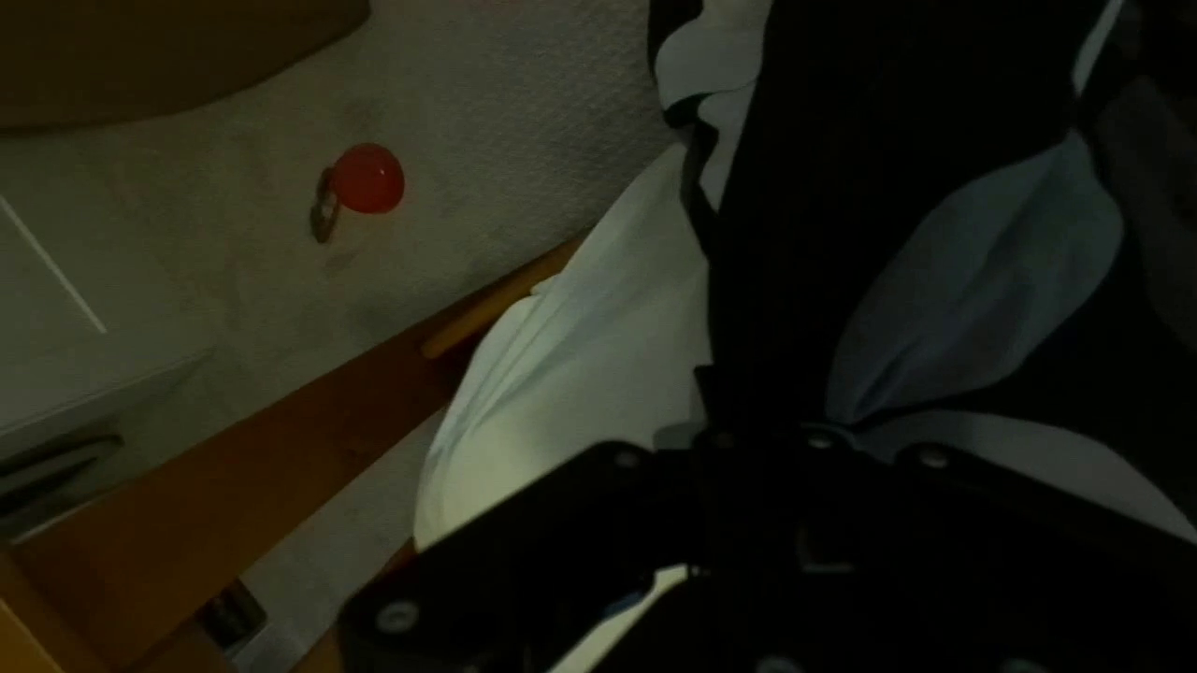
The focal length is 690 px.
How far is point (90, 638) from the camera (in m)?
0.31
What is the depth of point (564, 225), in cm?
111.2
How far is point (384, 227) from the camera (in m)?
1.21
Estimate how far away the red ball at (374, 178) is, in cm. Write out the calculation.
Physical size: about 11.7 cm
Endpoints: (330, 178), (403, 178)
Apparent size = 403 - 330 = 73 px
Depth = focal length * physical size / apparent size = 690 * 11.7 / 73 = 110.6 cm
